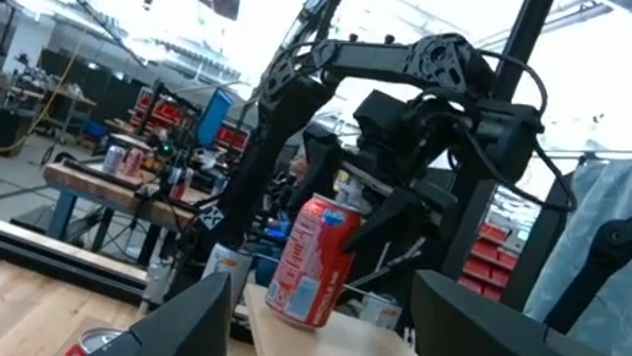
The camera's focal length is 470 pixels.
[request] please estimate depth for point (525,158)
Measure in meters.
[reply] about 0.47 metres
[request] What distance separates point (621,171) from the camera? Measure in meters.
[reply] about 2.45 metres
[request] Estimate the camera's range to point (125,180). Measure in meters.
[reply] about 1.93 metres
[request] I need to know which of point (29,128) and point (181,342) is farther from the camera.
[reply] point (29,128)
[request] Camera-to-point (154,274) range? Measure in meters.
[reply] about 0.76 metres
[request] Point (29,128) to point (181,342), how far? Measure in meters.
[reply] about 5.97 metres
